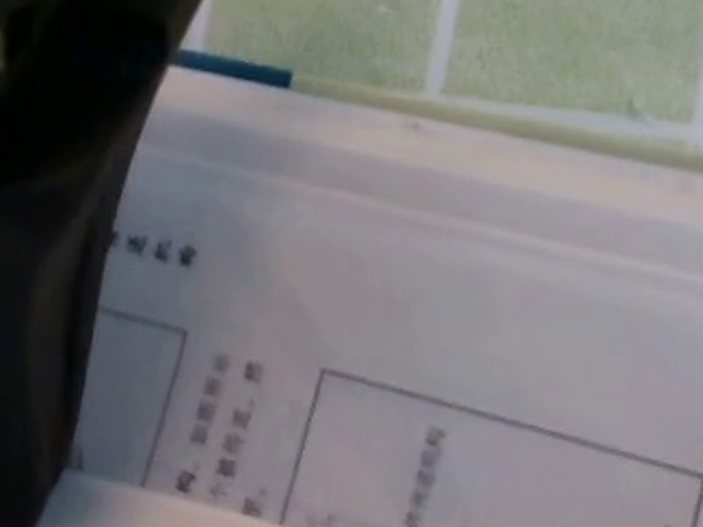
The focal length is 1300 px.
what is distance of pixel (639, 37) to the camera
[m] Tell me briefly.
About 0.202 metres.
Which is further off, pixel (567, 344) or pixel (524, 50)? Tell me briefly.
That's pixel (524, 50).
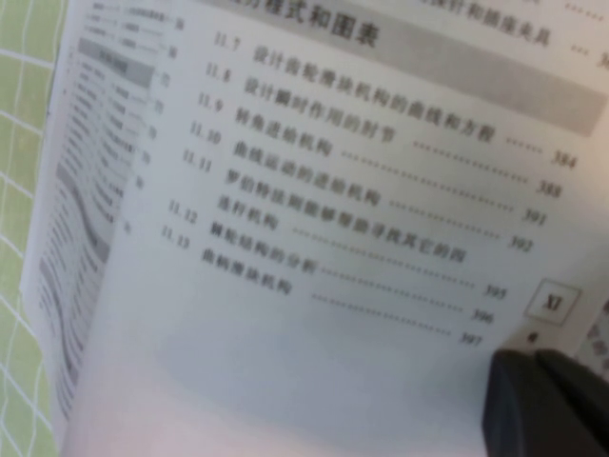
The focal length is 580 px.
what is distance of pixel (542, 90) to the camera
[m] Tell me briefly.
About 0.108 metres.
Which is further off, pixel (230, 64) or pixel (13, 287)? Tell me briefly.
That's pixel (13, 287).
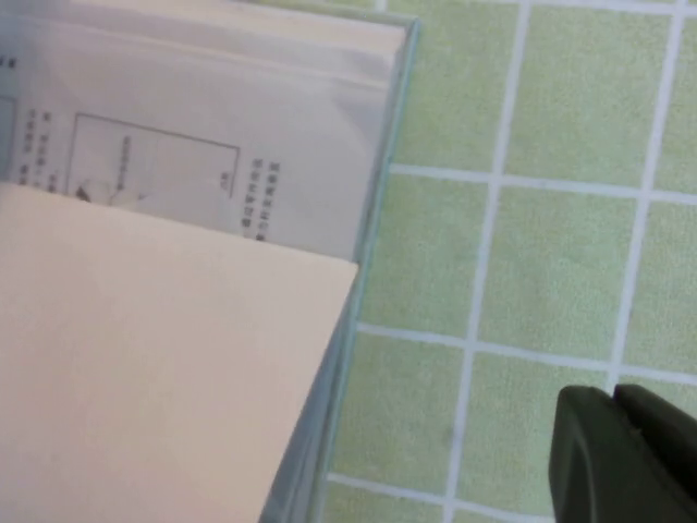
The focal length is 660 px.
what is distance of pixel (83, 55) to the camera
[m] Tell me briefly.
About 0.209 metres.
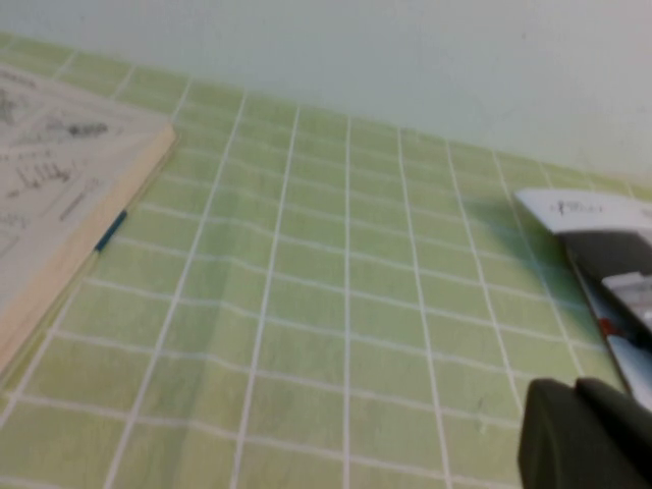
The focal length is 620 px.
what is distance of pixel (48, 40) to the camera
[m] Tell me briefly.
About 0.532 metres.
